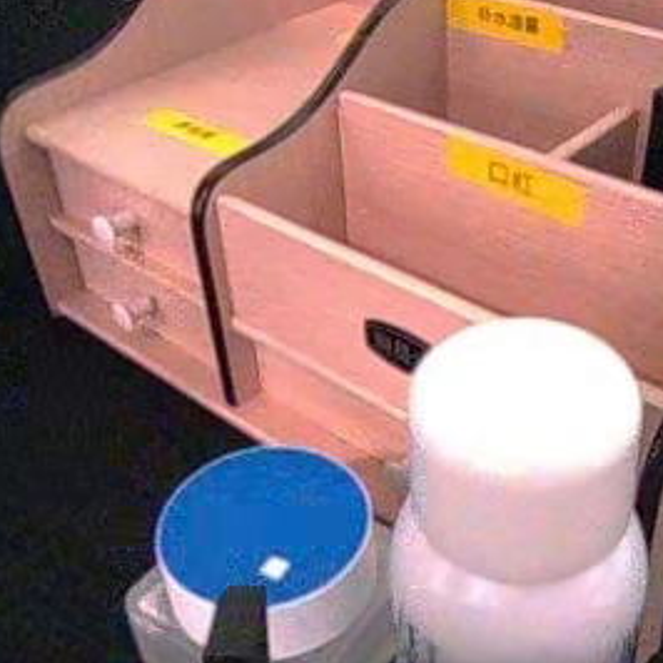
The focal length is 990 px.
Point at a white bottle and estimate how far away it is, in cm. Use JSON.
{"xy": [517, 537], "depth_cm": 14.2}
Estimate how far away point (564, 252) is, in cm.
29.8
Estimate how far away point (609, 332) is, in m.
0.301
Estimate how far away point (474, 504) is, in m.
0.141
